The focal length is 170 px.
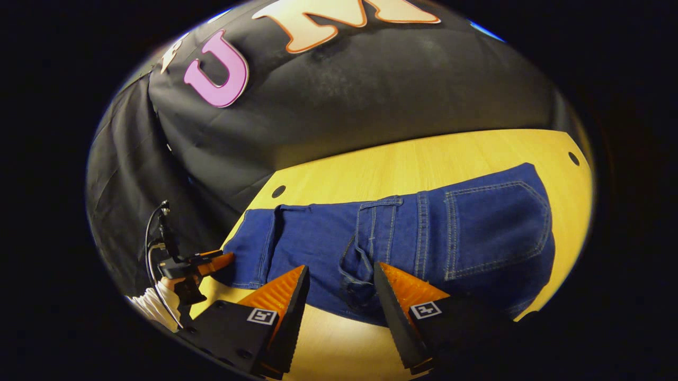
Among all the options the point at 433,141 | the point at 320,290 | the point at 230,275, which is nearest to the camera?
the point at 320,290

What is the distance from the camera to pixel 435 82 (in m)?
0.240

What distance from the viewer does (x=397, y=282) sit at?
0.339 ft

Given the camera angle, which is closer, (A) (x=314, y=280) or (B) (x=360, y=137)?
(A) (x=314, y=280)

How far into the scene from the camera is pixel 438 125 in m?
0.322

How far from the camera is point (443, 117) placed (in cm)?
30.0

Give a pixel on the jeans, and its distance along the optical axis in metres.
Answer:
(424, 238), 0.157 metres

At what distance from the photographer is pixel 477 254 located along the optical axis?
0.111m

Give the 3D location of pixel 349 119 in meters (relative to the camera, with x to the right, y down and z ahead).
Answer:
(0.026, -0.207, 0.380)

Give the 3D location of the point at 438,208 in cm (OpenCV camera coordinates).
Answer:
(11.5, 1.7, 17.4)

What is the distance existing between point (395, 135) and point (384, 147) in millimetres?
50

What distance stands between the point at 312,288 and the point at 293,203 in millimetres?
263

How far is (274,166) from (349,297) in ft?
1.756

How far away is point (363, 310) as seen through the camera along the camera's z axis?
0.483 ft

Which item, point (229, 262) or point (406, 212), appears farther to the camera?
point (229, 262)

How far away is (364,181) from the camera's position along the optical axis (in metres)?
0.359

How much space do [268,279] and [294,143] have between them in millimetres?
411

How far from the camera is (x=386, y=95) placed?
304 millimetres
